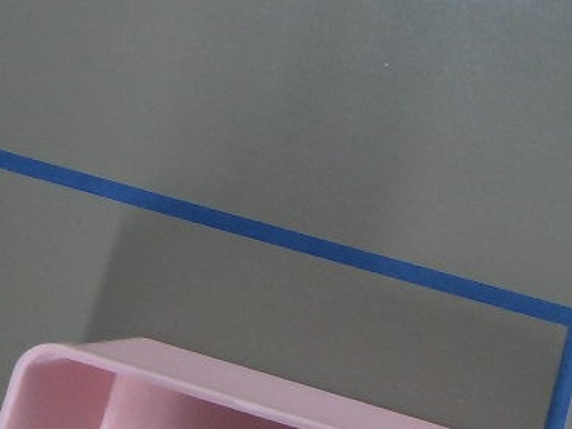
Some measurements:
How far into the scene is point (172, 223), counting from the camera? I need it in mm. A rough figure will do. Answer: Approximately 407 mm
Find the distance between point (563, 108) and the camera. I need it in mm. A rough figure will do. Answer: Approximately 379 mm
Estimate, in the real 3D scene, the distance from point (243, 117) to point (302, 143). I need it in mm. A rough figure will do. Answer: Approximately 37 mm
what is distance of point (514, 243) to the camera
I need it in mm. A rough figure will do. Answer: Approximately 381 mm
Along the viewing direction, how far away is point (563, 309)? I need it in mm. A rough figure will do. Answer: Approximately 376 mm
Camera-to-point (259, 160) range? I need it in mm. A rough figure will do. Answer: Approximately 402 mm
